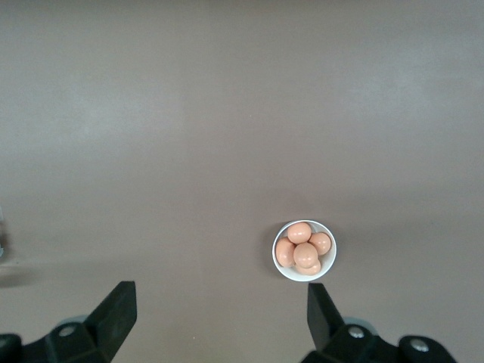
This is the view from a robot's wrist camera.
Q1. Depth estimate for the orange-brown egg at (284, 247), please.
A1. 54.0 cm

Q2. How far sideways must you move the gripper to be aligned with the white bowl at (327, 260)?
A2. 17.1 cm to the right

Q3. How far ahead of the fingertips is the white bowl at (327, 260), measured along the gripper's pointing direction?
A3. 37.3 cm

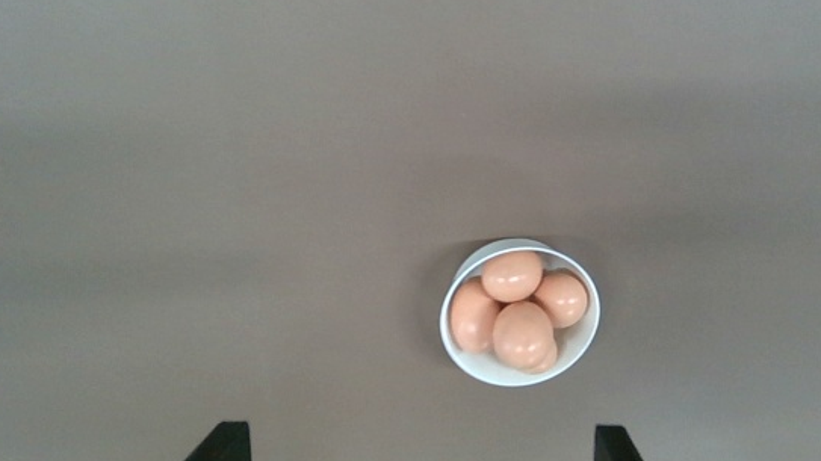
Q4. Depth estimate for the orange-brown egg at (520, 328), please.
A4. 40.4 cm

Q5. How far sideways must you move the gripper to be aligned with the orange-brown egg at (520, 328)?
A5. 5.1 cm to the right

Q6. How far ahead of the fingertips is the white bowl at (484, 366), measured along the gripper's pointing direction?
A6. 27.9 cm

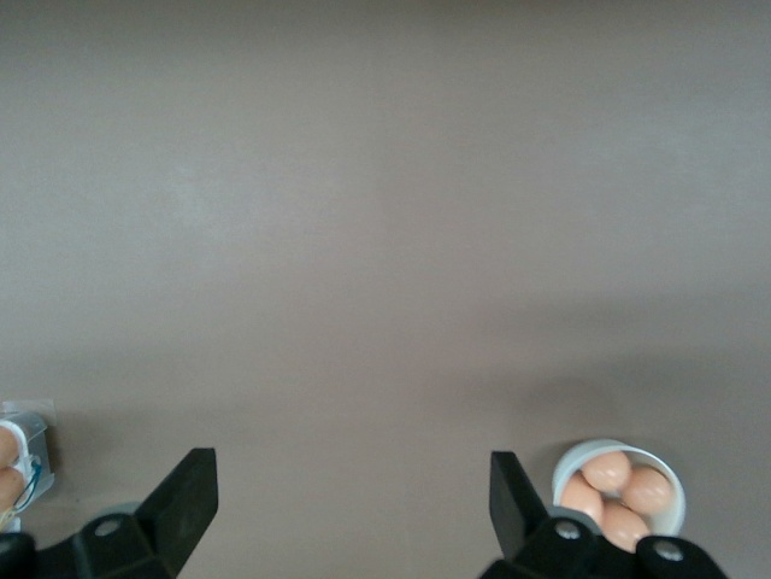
Q7. Depth estimate for the white bowl at (667, 521), please.
A7. 44.2 cm

Q8. How far sideways must you move the gripper to be aligned with the white bowl at (667, 521)?
A8. 28.1 cm to the right

Q9. How far ahead of the fingertips is the orange-brown egg at (580, 497), measured along the gripper's pointing direction?
A9. 25.6 cm

